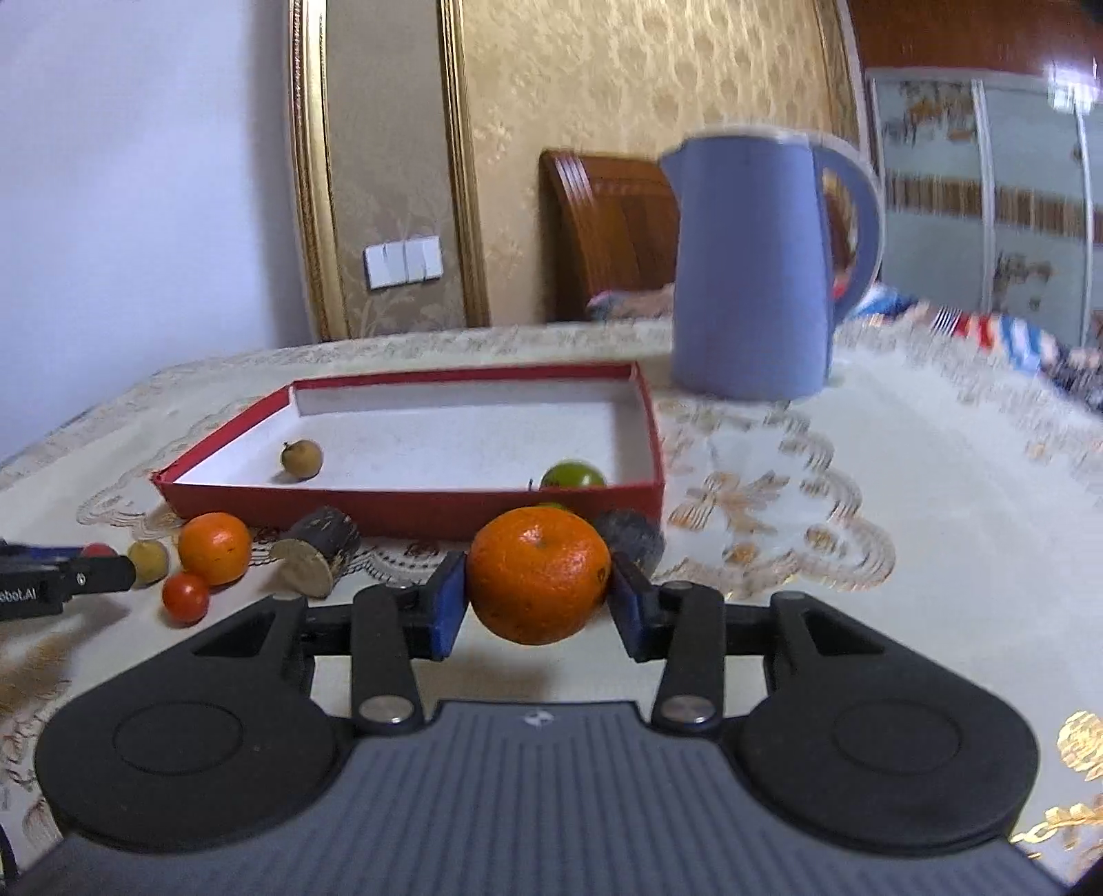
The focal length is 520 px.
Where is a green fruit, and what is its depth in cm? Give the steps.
Pixel: (573, 476)
Endpoints: (544, 474), (602, 474)
Size in pixels = 602 − 544 = 58 px
True size ≈ 3.0 cm
Distance from the camera = focal length × true size / size in pixels = 520 × 3.0 / 58 = 26.9 cm
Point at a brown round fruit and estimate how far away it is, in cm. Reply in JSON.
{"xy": [302, 460], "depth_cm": 33.1}
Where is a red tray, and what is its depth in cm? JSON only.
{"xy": [407, 507], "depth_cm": 25.2}
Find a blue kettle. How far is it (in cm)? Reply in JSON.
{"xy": [759, 276], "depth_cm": 37.8}
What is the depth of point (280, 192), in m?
0.941
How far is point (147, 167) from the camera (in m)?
0.740
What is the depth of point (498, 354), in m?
0.595
